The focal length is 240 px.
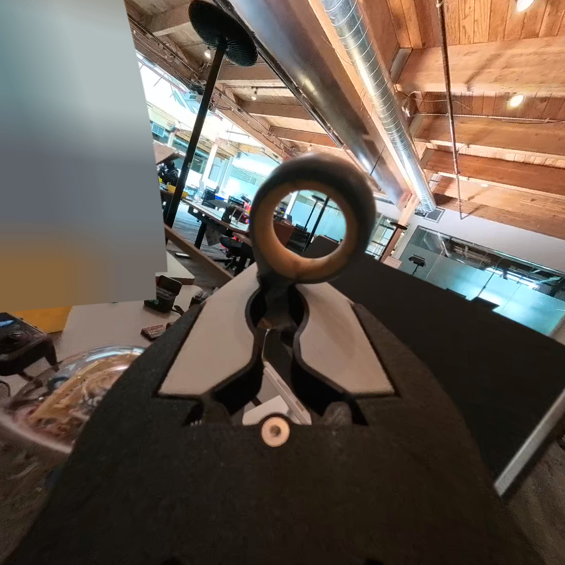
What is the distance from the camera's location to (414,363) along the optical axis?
0.07m

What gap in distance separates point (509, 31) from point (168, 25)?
4.86 metres

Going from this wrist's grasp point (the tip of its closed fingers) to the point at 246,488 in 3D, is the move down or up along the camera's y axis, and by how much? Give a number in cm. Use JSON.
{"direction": "down", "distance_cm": 5.3}

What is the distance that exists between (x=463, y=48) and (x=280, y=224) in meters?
2.67

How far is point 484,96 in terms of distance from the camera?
9.877 ft

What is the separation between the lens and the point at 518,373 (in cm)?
28.2

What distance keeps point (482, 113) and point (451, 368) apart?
461.3 centimetres

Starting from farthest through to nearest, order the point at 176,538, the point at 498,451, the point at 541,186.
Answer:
the point at 541,186 > the point at 498,451 > the point at 176,538

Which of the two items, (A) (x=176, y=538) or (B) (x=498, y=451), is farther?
(B) (x=498, y=451)

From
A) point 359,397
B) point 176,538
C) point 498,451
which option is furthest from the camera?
point 498,451

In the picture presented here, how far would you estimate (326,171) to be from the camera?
67 mm

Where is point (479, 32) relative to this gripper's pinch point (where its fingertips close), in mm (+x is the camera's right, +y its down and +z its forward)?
(1931, -2440, 2175)

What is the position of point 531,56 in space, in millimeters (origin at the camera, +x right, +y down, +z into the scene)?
(2293, -2076, 2182)

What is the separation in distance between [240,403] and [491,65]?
12.459 ft

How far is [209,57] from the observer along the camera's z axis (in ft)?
15.20

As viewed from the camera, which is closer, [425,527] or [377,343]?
[425,527]

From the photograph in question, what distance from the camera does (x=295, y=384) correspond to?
7.7cm

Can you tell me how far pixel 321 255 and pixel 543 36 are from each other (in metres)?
3.51

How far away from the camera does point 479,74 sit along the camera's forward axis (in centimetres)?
241.3

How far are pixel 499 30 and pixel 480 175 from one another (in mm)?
2611

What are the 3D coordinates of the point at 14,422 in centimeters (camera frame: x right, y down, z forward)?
(-26.1, 13.6, 23.0)

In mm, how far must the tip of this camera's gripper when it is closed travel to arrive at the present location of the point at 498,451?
332

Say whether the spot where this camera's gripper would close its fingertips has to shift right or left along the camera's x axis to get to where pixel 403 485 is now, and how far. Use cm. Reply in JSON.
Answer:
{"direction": "right", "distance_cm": 2.3}

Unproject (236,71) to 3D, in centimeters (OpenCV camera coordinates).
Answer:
(-90.9, -416.9, 468.0)

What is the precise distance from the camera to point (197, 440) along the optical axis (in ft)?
0.17

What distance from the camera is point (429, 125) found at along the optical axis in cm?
376.2
